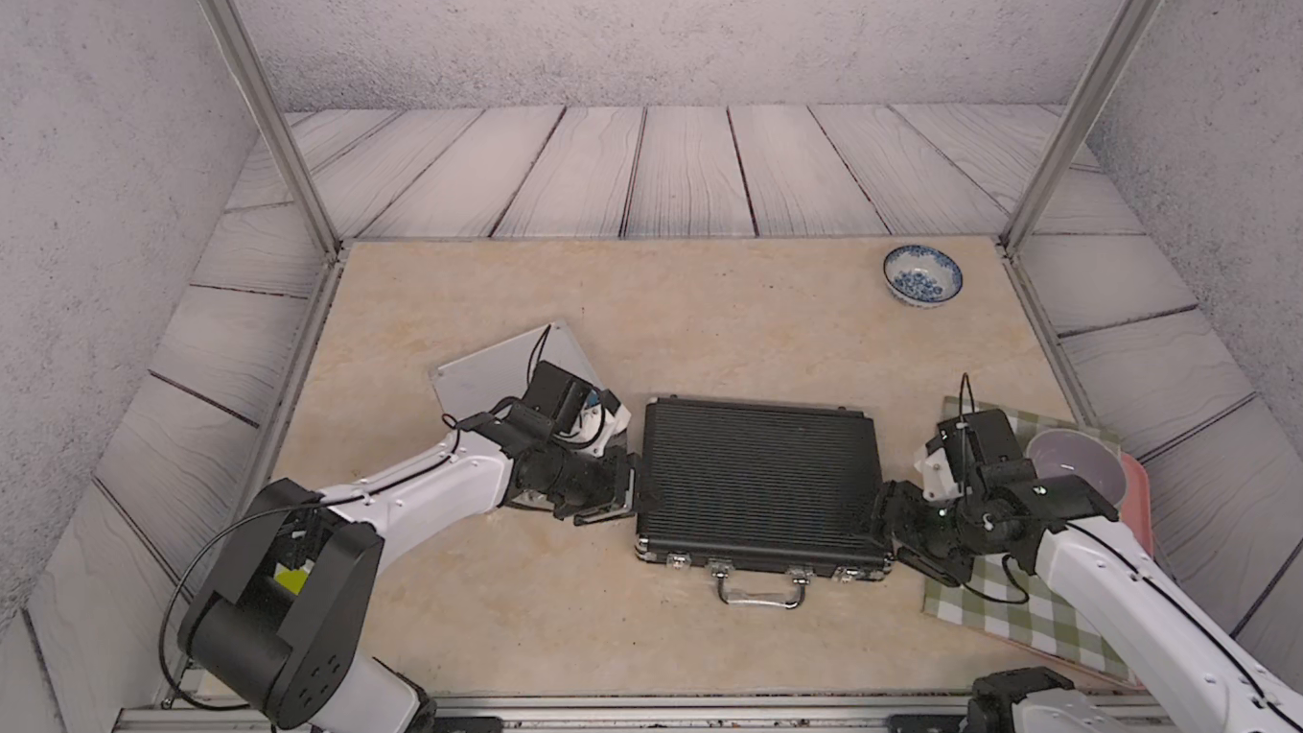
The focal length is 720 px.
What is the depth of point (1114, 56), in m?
0.976
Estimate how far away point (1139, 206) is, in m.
0.972
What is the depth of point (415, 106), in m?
1.078
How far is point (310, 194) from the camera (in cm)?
117.0
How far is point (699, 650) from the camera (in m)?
0.822
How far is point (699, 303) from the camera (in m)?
1.156
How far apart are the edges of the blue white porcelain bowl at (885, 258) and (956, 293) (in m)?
0.120
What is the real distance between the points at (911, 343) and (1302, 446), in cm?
45.0
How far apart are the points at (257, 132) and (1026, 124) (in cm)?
114.7
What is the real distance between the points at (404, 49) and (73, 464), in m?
0.631
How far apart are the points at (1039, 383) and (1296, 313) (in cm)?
34.4
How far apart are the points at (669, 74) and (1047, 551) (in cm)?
75.5
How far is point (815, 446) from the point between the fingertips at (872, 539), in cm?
13.4
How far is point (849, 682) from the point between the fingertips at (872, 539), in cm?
15.4
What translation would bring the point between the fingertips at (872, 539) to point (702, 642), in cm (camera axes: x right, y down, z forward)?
-19.5, 11.5, -0.4
